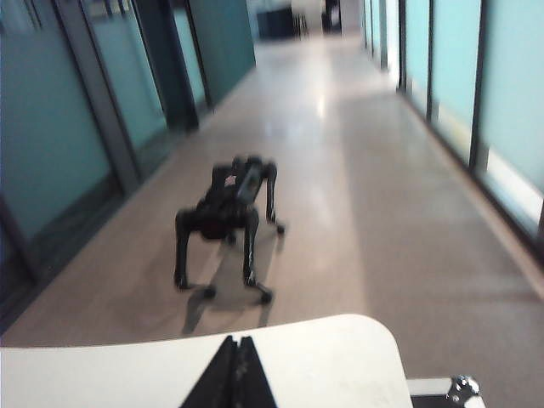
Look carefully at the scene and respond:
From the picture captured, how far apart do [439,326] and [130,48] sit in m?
2.872

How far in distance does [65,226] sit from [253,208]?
1.291 m

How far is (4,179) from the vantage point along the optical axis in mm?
1769

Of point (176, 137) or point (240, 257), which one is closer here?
point (240, 257)

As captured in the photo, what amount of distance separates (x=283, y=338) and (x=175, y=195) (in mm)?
2364

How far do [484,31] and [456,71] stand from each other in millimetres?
486

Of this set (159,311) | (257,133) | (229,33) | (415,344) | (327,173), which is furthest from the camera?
(229,33)

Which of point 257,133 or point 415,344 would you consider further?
point 257,133

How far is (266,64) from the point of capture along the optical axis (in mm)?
6773

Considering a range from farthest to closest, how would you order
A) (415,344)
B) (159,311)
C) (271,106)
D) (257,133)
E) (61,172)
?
(271,106)
(257,133)
(61,172)
(159,311)
(415,344)

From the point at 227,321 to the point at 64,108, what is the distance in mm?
1561

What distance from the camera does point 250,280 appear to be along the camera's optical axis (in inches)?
53.03

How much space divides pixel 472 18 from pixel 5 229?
8.406 feet

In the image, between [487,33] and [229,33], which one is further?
[229,33]

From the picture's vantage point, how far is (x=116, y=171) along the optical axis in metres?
2.634

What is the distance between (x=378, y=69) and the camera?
17.929 ft

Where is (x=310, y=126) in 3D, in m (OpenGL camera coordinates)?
(0.318, 0.720, -3.634)

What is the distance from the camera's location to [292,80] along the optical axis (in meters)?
5.539

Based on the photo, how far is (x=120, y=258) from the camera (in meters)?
2.061

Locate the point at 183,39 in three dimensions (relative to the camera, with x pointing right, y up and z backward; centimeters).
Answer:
(-97.3, 169.6, -403.3)

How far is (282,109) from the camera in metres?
4.385

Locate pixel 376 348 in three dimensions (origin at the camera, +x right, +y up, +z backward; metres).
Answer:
(0.108, -0.158, -0.421)

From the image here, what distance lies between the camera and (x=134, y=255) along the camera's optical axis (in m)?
2.067
